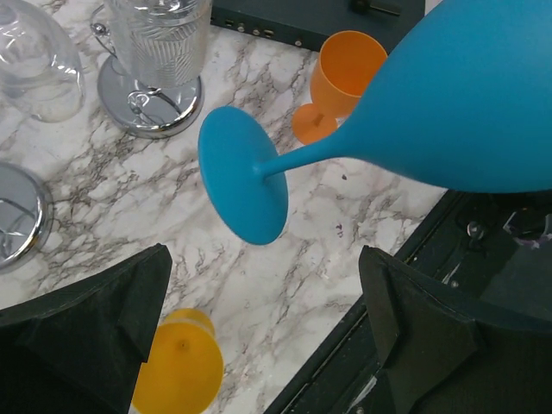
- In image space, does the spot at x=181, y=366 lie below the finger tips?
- yes
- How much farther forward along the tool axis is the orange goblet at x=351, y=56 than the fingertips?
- approximately 32.6 centimeters
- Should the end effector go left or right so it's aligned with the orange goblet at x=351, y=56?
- right
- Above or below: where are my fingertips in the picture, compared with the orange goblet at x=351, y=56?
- below
